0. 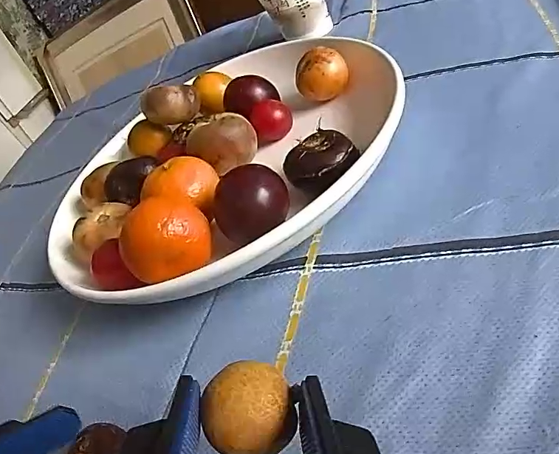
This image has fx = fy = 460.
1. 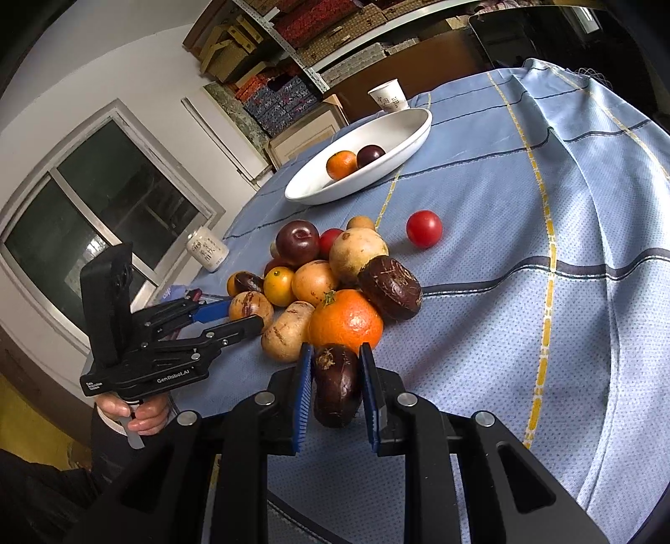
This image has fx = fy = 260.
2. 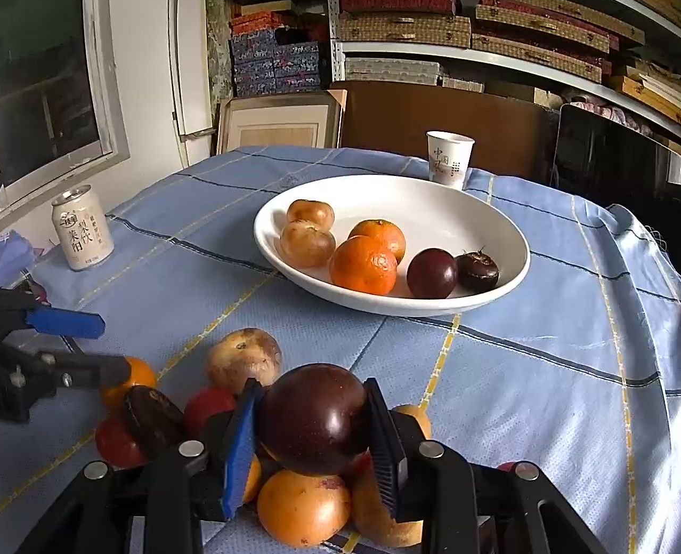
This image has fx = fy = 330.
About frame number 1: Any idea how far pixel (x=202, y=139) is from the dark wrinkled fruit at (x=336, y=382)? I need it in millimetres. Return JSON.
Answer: {"value_mm": 1768}
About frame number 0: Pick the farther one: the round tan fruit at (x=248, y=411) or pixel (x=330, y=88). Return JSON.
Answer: {"value": "pixel (x=330, y=88)"}
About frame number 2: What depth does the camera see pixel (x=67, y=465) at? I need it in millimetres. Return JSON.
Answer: {"value_mm": 120}
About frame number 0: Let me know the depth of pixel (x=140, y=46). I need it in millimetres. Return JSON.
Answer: {"value_mm": 1312}
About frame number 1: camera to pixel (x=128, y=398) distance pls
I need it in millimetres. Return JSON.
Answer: {"value_mm": 129}
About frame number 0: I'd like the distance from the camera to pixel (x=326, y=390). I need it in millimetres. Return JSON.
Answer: {"value_mm": 168}
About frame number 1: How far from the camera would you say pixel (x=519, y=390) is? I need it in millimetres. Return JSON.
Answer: {"value_mm": 87}
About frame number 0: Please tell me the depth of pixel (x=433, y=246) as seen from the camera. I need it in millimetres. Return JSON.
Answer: {"value_mm": 195}
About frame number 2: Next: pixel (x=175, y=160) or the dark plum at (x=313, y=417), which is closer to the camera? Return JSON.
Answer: {"value": "dark plum at (x=313, y=417)"}
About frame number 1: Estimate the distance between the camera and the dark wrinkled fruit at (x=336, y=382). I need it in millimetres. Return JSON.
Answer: {"value_mm": 102}
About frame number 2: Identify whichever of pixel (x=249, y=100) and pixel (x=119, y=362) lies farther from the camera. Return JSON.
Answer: {"value": "pixel (x=249, y=100)"}
